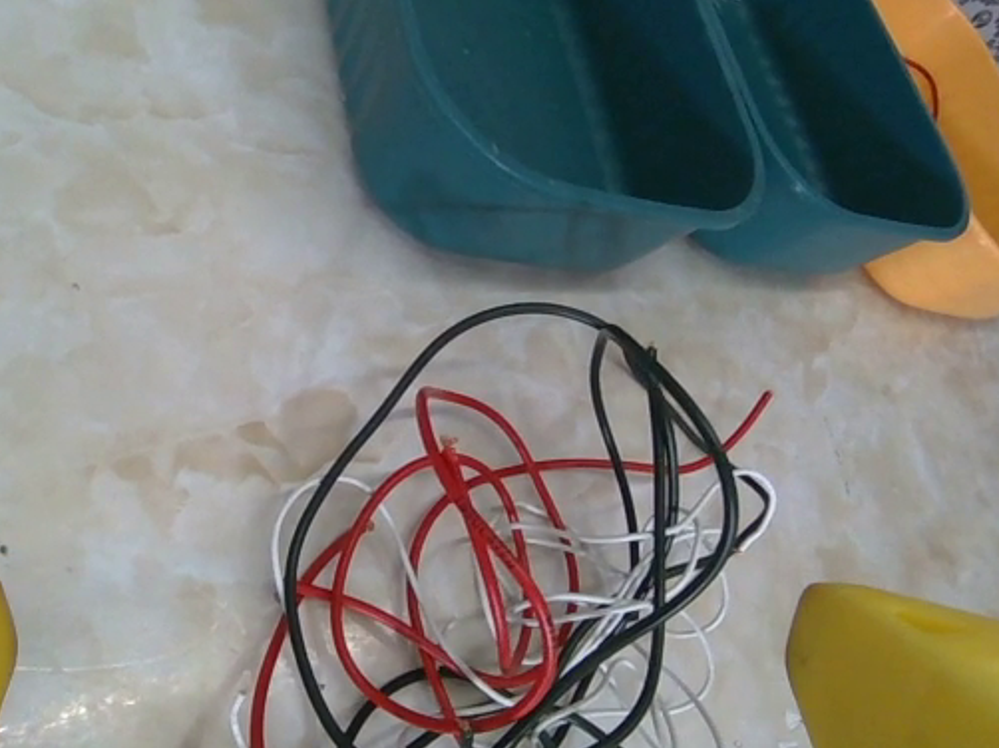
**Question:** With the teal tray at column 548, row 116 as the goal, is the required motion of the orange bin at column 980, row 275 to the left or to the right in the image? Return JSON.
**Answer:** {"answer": "left"}

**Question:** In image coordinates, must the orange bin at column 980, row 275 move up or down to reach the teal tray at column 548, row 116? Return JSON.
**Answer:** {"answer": "up"}

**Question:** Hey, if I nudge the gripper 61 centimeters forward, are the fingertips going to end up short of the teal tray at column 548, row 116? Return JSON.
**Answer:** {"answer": false}

